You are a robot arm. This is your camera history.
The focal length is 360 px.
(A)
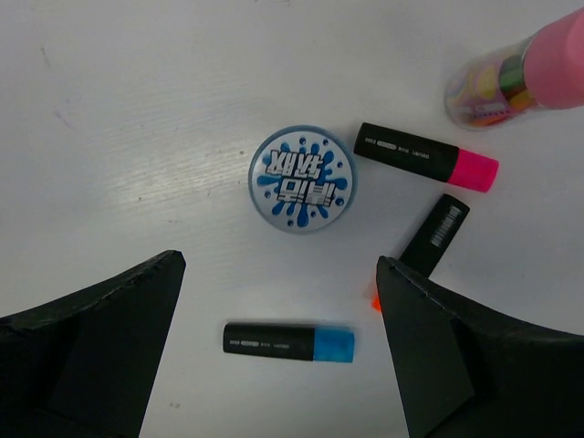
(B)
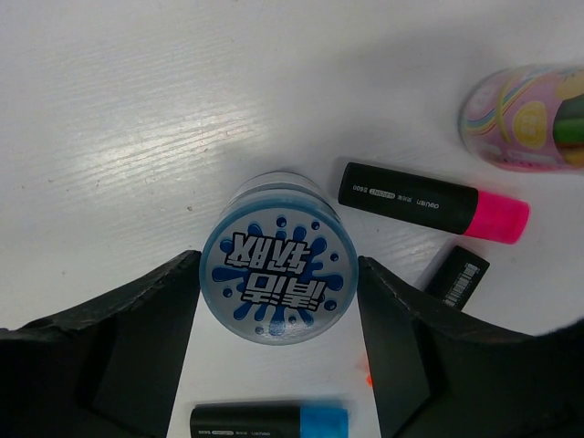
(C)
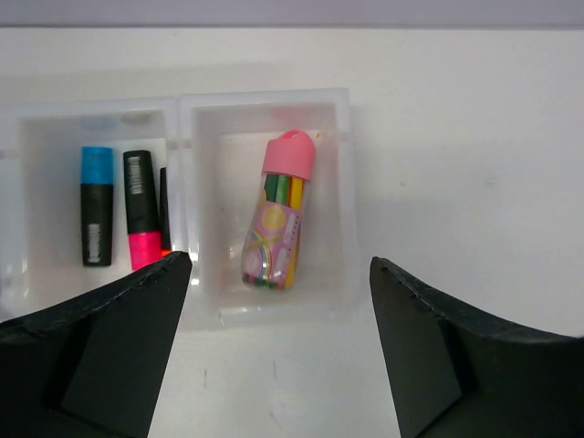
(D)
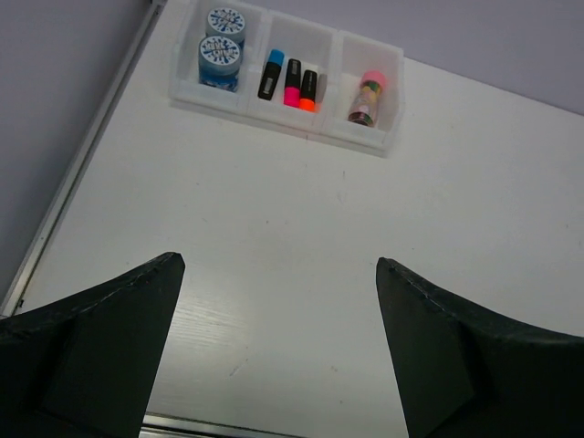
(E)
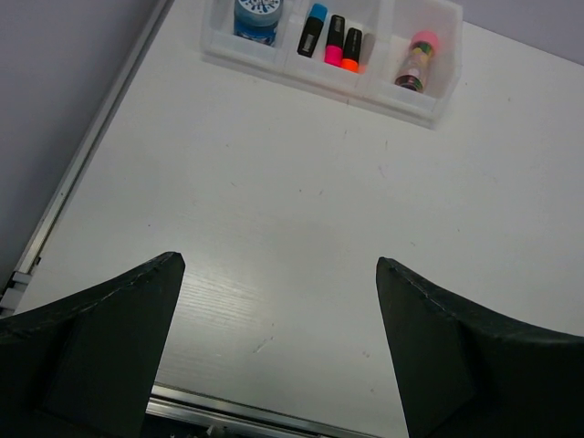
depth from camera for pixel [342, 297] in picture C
27.7 centimeters
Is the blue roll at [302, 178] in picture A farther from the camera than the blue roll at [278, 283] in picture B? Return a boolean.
true
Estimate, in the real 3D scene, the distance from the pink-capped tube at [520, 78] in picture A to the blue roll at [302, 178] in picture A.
12.3 centimeters
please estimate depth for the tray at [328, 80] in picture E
51.1 centimeters
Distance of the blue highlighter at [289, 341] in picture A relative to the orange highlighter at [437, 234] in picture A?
14.1 centimeters
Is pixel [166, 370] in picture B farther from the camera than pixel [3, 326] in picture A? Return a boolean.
true
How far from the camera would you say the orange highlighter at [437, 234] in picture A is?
26.9 centimeters
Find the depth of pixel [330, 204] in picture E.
48.1 centimeters
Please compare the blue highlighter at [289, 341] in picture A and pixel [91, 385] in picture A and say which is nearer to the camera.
pixel [91, 385] in picture A
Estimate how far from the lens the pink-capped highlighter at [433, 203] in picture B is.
19.5 centimeters
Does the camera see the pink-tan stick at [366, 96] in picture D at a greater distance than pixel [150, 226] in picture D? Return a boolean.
true
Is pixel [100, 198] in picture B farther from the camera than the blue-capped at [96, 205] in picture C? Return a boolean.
false
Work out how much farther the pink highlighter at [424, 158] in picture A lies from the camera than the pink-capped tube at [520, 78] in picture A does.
8.0 centimeters
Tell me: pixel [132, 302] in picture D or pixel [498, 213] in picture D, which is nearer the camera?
pixel [132, 302] in picture D
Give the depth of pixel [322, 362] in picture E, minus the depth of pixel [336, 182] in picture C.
15.6 centimeters
